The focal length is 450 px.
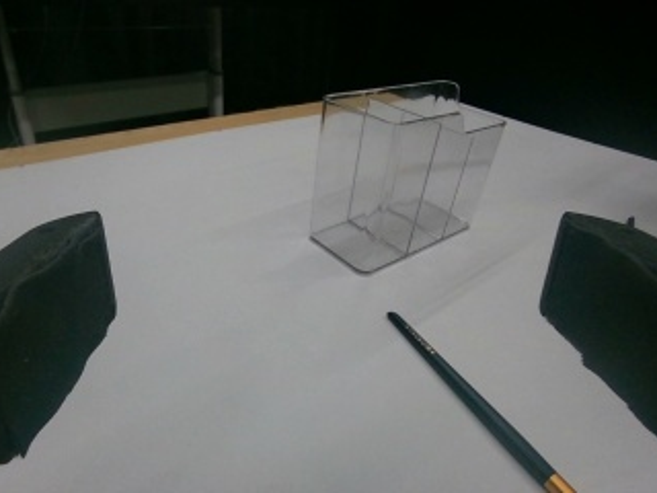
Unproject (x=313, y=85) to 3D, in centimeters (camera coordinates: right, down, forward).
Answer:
(-8.2, -83.2, 229.7)

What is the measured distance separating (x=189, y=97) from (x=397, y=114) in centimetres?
174.6

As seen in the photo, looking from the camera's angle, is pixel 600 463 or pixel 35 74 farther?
pixel 35 74

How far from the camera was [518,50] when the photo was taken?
0.913 m

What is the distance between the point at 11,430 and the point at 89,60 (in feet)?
6.197

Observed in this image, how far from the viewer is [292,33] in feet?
6.845

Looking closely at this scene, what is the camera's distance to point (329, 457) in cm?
18.4

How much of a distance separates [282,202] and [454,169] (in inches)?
5.57

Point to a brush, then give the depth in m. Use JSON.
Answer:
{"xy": [475, 401], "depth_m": 0.215}

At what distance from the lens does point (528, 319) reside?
27.9 cm

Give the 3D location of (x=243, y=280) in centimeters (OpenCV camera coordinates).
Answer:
(-5.4, 2.1, 27.7)

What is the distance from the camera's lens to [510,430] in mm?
202

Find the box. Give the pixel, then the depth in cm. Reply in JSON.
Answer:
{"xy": [401, 175], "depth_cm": 26.6}

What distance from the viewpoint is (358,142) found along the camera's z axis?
0.868 ft

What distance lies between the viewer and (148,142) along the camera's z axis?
490 millimetres

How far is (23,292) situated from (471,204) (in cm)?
32.7

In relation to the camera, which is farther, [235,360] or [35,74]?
[35,74]

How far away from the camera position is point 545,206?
0.427 meters

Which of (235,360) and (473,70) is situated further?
(473,70)
